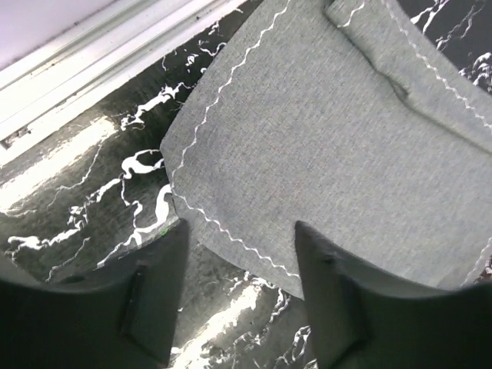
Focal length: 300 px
[INFO] required lateral move for the fabric at pixel x=318, y=122: right
[INFO] remaining stroke from fingertips to the fabric at pixel x=318, y=122: 17.9cm
